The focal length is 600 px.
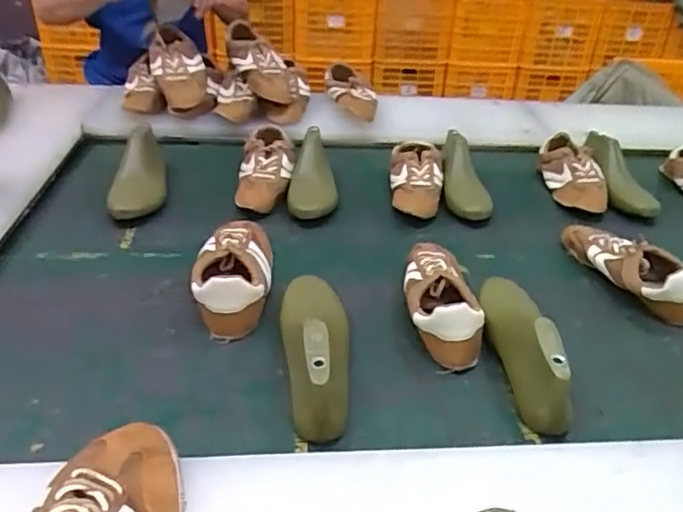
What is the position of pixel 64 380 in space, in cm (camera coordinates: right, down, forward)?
(-32.2, 14.5, 72.1)

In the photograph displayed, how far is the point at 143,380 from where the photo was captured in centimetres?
71.3

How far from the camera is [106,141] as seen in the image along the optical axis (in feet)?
4.059

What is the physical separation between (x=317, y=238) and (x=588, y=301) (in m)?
0.449

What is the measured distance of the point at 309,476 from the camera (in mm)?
579

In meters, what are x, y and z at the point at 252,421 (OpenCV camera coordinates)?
(-0.103, 0.191, 0.699)

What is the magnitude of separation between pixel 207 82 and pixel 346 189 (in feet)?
1.276

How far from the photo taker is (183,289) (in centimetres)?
86.8

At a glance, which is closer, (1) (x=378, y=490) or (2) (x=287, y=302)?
(1) (x=378, y=490)

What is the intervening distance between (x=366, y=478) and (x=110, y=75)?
136.2 centimetres

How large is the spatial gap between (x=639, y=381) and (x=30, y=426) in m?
0.732

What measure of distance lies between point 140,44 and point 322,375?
117.3 cm

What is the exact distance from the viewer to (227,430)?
2.269 feet

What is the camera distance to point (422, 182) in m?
1.105

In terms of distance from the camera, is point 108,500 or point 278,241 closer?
point 108,500

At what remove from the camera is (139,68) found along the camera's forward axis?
1.304 meters

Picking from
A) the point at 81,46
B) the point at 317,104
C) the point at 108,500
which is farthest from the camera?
the point at 81,46

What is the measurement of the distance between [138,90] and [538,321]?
0.977m

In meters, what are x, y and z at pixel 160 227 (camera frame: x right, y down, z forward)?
(-0.295, -0.047, 0.998)

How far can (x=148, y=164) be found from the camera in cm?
110.3

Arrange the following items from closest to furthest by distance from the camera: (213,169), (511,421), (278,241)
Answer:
(511,421) → (278,241) → (213,169)

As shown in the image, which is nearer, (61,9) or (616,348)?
(616,348)

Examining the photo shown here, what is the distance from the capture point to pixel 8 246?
93.1 centimetres
